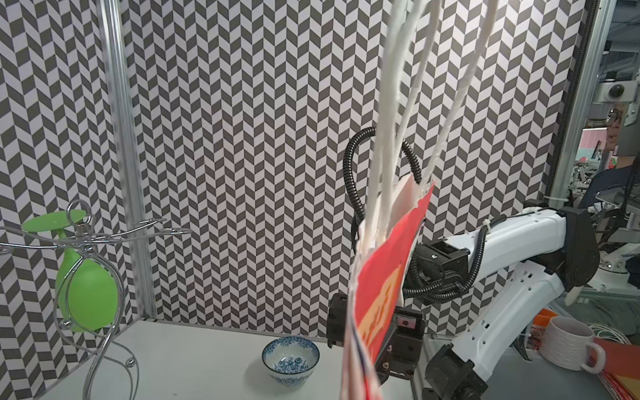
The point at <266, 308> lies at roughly 845 millimeters from the camera.
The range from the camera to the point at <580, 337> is 663 millimeters.
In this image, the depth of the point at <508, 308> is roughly 473 millimeters.
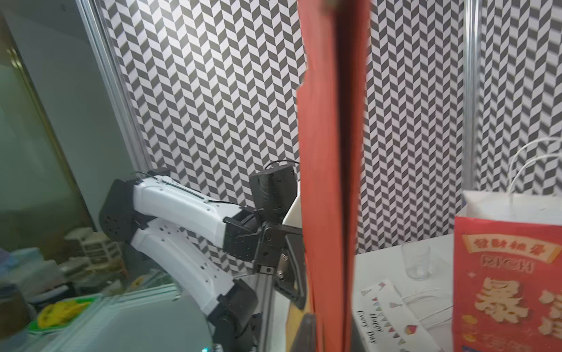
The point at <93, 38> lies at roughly 643 millimeters from the camera.
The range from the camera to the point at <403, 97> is 692 millimeters.
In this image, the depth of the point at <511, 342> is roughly 292 millimeters.
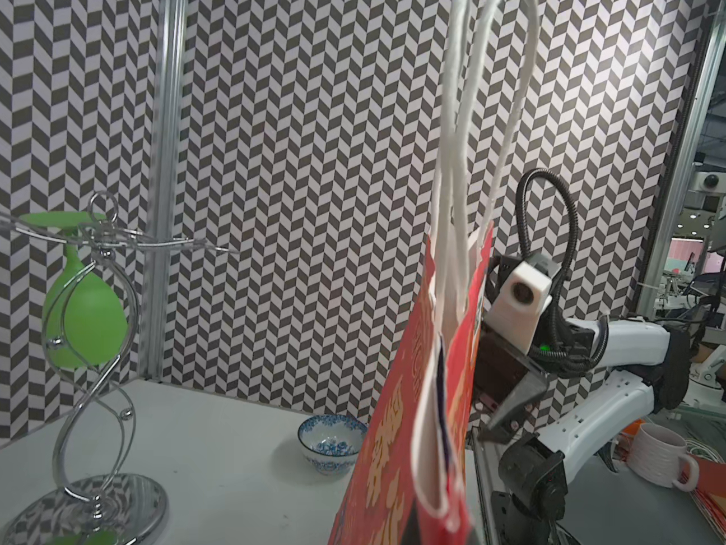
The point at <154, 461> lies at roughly 614 millimeters from the camera.
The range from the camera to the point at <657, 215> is 676 millimeters.
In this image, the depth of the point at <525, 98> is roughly 709 millimeters.
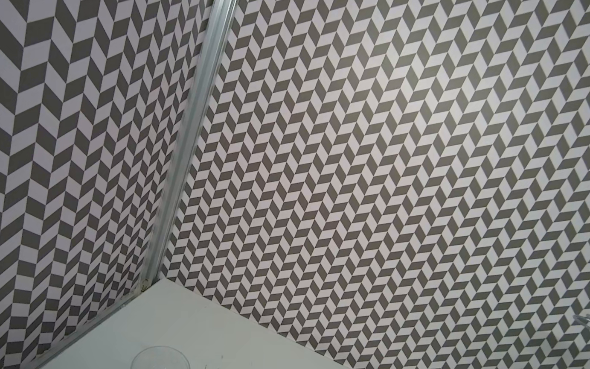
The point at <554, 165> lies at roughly 576 millimeters from the camera.
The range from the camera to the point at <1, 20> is 244 millimeters.
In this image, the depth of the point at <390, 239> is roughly 610 millimeters.
